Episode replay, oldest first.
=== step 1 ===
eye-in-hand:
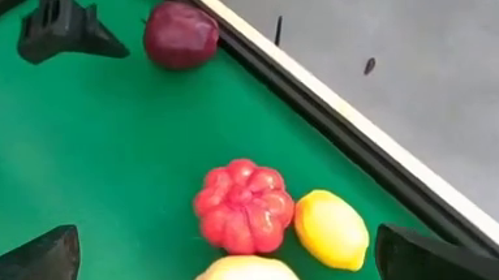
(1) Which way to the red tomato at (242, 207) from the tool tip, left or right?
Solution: Right!
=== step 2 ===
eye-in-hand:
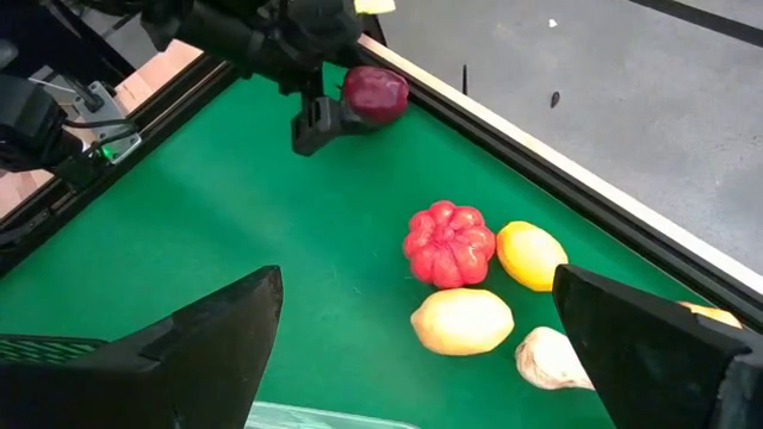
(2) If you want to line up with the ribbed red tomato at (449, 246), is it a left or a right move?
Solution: Right, that's it.
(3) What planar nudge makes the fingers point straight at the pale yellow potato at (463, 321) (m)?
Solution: That's 0.049 m to the right and 0.129 m down.
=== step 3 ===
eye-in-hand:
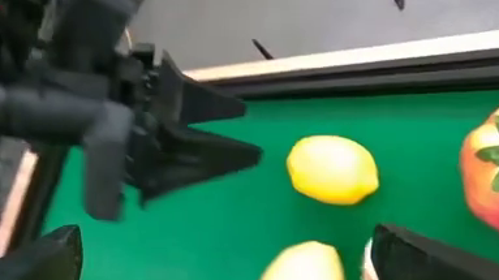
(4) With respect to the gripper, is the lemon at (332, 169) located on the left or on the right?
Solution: The answer is right.
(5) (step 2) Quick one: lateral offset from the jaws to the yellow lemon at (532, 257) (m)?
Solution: Looks like 0.109 m to the right.
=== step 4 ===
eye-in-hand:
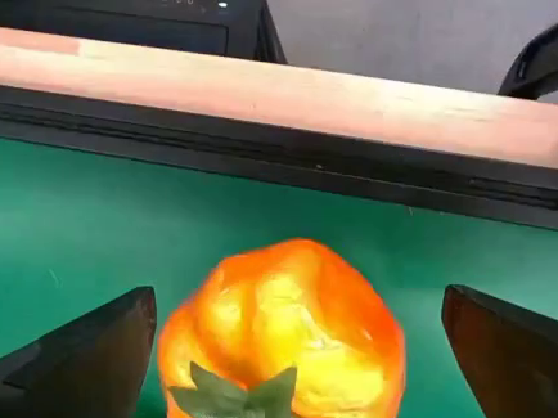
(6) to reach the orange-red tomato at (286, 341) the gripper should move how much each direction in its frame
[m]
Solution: 0.005 m to the left, 0.012 m down and 0.001 m forward.
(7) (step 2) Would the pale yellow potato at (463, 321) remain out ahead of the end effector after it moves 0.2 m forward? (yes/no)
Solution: no
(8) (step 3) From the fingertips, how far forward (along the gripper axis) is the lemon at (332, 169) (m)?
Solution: That'd be 0.173 m.
